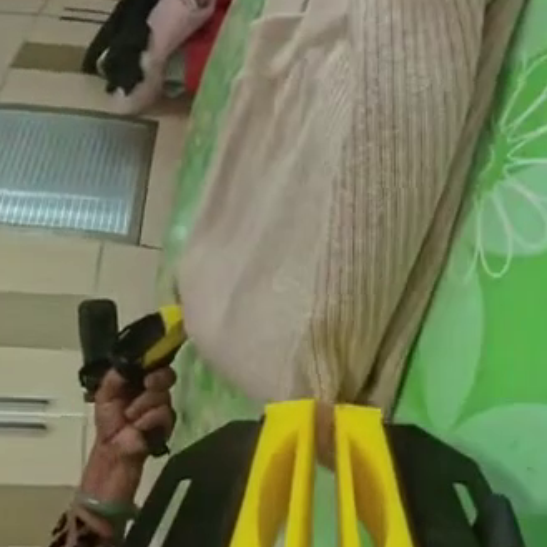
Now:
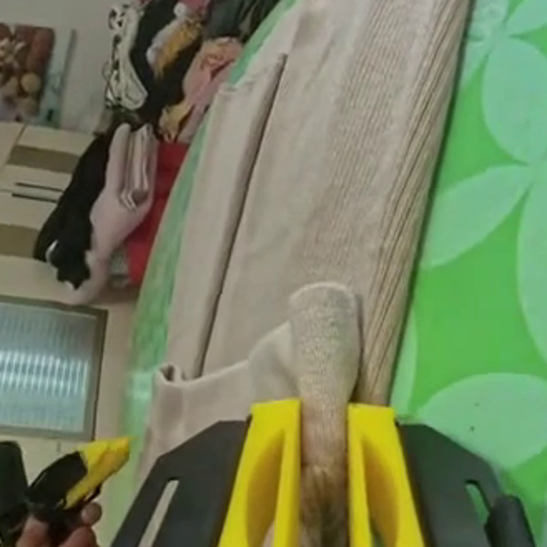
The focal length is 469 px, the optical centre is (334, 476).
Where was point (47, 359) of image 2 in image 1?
[94, 166]
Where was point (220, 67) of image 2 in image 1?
out of view
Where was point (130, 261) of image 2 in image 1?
[186, 67]
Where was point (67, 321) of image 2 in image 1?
[115, 130]
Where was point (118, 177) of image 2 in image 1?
out of view
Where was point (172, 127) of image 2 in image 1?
out of view
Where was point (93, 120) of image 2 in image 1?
out of view
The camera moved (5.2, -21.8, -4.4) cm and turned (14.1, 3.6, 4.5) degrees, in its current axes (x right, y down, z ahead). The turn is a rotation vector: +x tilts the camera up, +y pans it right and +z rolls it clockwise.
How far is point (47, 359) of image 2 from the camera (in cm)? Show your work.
Same point in image 1: (94, 166)
Lens distortion: too large to triangulate
Estimated depth ≈ 141.6 cm
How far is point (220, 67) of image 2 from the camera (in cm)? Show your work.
Same point in image 1: out of view, so can't triangulate
Estimated depth ≈ 123.4 cm
